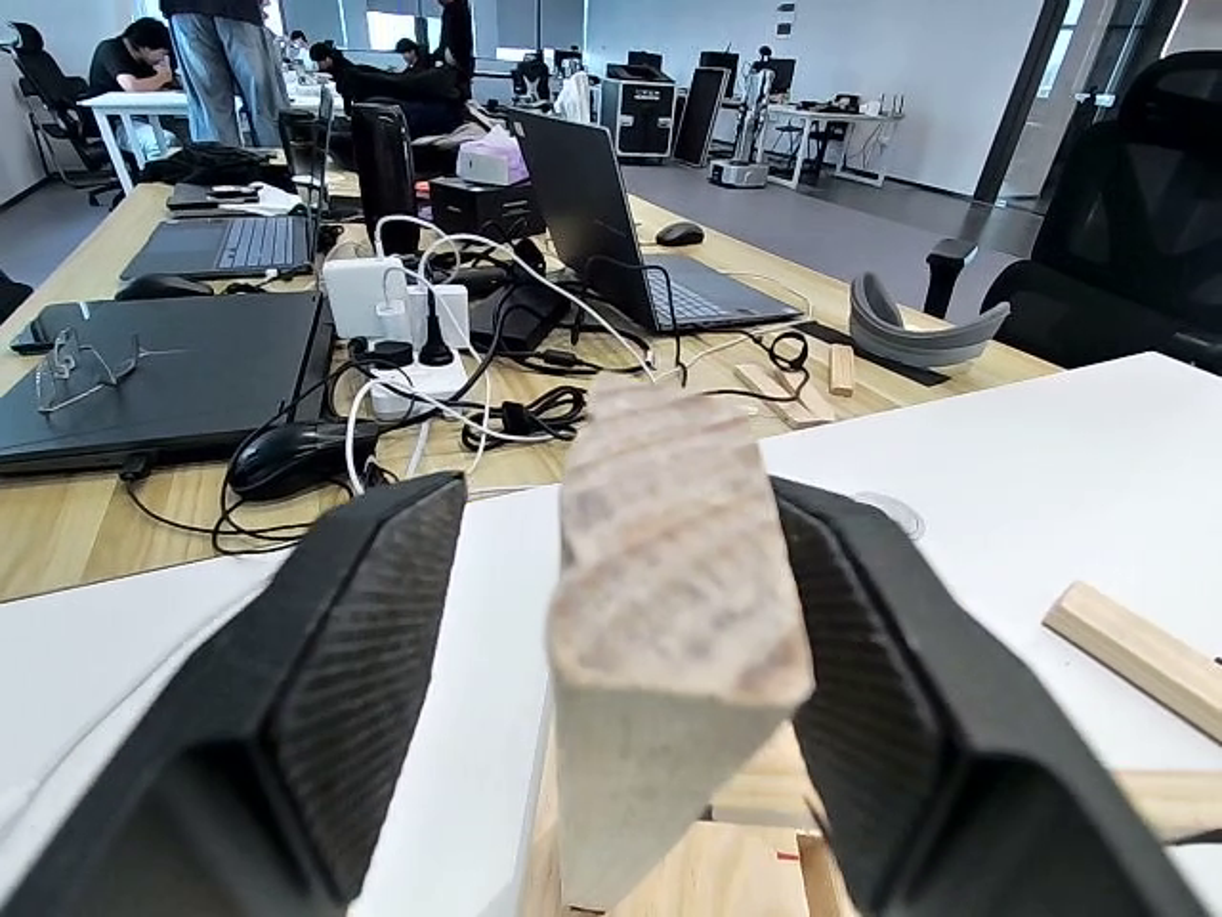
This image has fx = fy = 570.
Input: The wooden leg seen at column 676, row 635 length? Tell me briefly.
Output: That's around 7.1cm.
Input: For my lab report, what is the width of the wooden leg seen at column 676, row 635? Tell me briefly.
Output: Roughly 2.8cm.
